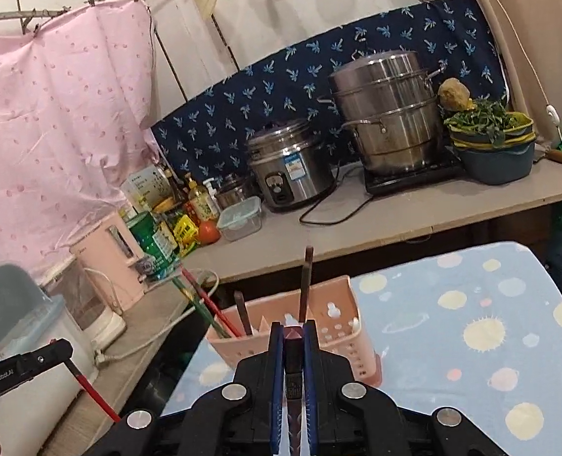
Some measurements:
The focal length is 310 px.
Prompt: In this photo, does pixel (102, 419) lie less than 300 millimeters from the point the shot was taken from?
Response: No

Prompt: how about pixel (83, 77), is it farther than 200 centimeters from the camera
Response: No

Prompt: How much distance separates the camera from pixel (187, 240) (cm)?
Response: 105.4 centimeters

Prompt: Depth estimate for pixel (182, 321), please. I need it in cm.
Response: 79.3 centimeters

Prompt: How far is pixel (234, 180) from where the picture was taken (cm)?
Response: 121.3 centimeters

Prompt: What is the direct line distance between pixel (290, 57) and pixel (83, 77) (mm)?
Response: 809 millimeters

